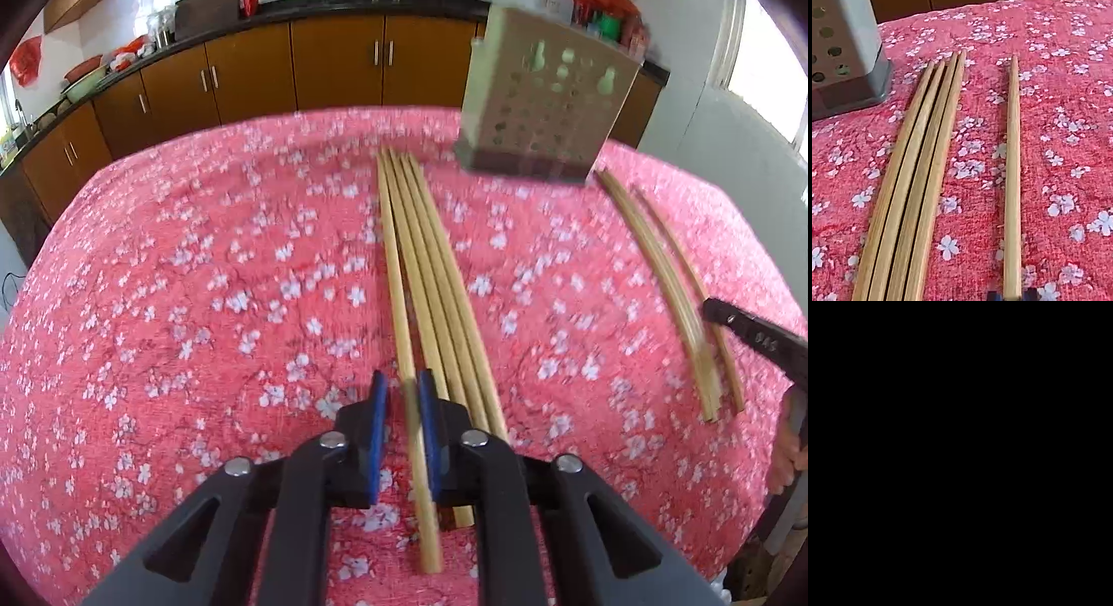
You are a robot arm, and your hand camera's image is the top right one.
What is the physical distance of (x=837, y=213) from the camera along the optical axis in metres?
0.170

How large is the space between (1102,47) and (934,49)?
12.6 centimetres

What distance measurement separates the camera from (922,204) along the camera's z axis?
0.158 metres

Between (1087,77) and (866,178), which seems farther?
(1087,77)

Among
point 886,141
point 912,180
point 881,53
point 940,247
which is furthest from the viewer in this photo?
point 881,53

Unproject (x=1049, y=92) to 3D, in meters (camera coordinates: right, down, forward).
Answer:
(0.051, -0.036, 0.209)

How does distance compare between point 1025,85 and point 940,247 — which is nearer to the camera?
point 940,247

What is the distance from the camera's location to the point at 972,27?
0.291m

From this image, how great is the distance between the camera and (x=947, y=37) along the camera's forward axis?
28.5cm

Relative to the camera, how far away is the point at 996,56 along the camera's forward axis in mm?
249

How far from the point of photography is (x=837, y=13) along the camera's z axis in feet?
0.620

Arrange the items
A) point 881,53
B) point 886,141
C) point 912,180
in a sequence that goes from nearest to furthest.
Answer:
point 912,180
point 886,141
point 881,53

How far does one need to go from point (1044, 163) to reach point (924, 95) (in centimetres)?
9.6

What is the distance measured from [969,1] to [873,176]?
1.287m

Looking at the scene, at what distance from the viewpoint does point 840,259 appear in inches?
5.92

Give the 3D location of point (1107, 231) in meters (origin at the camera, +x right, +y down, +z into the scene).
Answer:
(0.058, 0.032, 0.133)

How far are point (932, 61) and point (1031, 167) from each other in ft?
0.411

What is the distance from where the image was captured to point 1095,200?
145 millimetres

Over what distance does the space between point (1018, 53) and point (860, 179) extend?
14.0 cm

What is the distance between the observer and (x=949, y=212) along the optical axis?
0.515 ft

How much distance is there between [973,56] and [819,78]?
0.108 meters

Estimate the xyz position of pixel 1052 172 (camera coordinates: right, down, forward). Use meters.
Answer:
(0.042, 0.010, 0.163)

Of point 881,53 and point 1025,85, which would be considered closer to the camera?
point 1025,85
